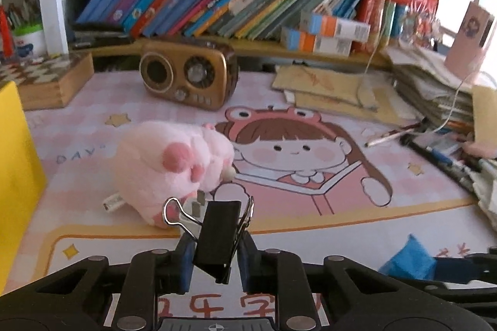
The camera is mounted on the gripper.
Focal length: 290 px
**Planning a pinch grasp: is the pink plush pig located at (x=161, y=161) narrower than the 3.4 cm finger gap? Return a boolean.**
false

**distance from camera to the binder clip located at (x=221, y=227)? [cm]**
13

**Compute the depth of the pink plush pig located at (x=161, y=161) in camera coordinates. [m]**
0.20

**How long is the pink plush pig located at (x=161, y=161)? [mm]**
99

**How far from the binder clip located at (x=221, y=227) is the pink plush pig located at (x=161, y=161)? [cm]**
9

